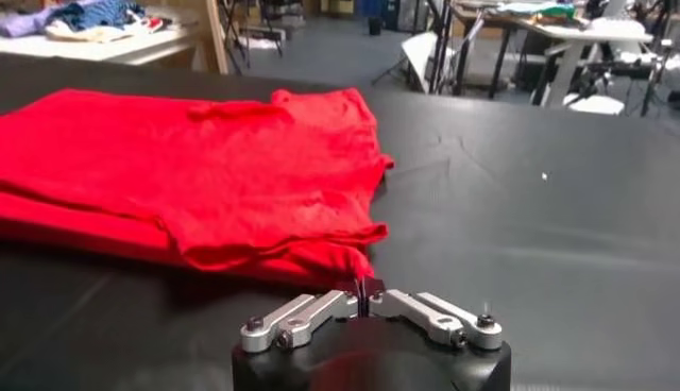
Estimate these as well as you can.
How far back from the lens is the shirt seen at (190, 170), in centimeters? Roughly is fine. 36 centimeters
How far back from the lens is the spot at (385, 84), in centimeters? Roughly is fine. 341 centimeters
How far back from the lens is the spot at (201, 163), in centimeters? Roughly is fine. 37 centimeters
